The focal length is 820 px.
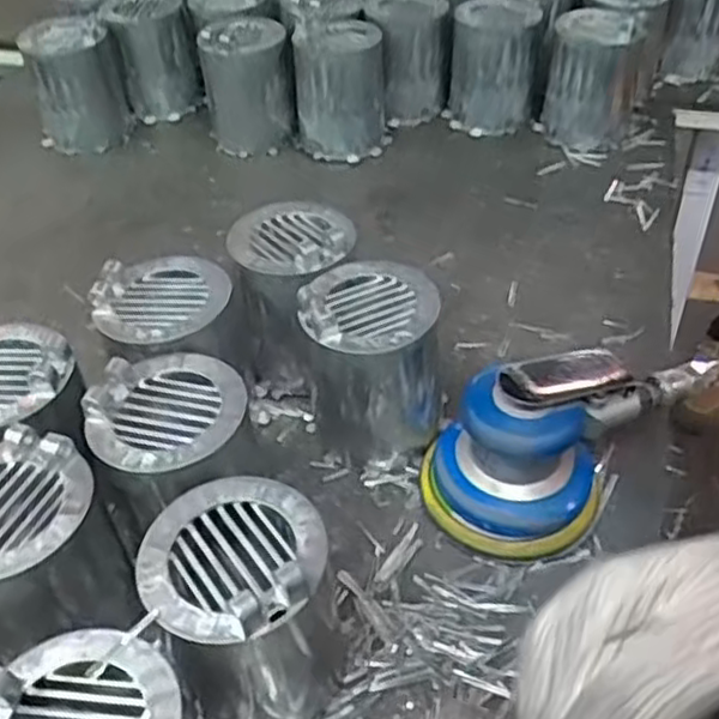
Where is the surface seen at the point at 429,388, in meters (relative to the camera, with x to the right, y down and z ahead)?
(0.046, 0.019, 0.533)

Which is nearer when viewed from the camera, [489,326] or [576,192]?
[489,326]

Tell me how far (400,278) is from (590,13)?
470mm

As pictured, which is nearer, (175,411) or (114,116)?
(175,411)

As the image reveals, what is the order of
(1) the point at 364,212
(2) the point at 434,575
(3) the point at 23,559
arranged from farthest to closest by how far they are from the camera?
(1) the point at 364,212 > (2) the point at 434,575 > (3) the point at 23,559

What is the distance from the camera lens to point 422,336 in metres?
0.49

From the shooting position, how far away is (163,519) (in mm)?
397

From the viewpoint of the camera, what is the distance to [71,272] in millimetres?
744

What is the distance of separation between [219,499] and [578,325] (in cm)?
35.8

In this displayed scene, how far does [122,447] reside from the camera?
0.44m

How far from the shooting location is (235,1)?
0.90 m

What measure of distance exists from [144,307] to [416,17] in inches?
20.16

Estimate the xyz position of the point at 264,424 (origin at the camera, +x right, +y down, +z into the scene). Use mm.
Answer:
(-69, 47, 596)

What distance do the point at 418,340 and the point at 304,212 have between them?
6.22 inches

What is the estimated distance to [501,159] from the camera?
0.90 m

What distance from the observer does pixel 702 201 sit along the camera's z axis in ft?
3.61

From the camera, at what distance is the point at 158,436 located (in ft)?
1.46

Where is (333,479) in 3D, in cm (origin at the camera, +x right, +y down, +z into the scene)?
(-1.7, 8.1, 55.6)

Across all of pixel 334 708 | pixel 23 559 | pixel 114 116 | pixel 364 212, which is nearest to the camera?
pixel 23 559

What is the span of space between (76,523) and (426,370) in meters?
0.23

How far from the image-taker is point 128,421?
1.499ft

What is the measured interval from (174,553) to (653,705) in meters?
0.27

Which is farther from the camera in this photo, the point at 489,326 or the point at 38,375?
the point at 489,326
